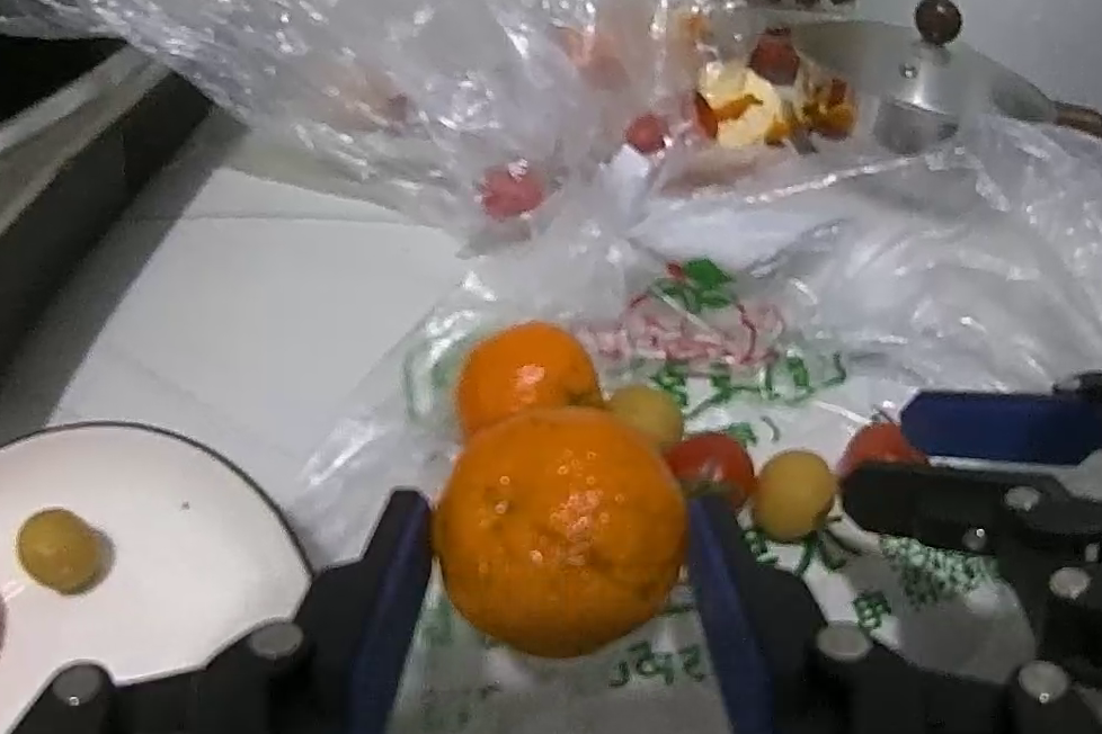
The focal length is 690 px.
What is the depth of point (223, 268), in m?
0.300
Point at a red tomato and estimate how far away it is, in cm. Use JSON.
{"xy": [711, 463], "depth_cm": 18.7}
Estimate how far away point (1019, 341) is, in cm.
21.2
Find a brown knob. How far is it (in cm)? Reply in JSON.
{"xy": [936, 15], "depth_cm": 31.2}
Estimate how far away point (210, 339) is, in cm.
26.1
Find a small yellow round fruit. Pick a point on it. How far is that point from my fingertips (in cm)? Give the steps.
Where the fingertips would meet: pixel (553, 518), depth ~ 13.1 cm
Small yellow round fruit: pixel (655, 406), depth ~ 20.4 cm
Ahead = object depth - fingertip depth = 20.4 - 13.1 = 7.3 cm
Right of the fingertips ~ 3.0 cm
Down from the fingertips ~ -1.4 cm
Distance = sqrt(ahead**2 + right**2 + down**2) = sqrt(7.3**2 + 3.0**2 + (-1.4)**2) = 8.0 cm
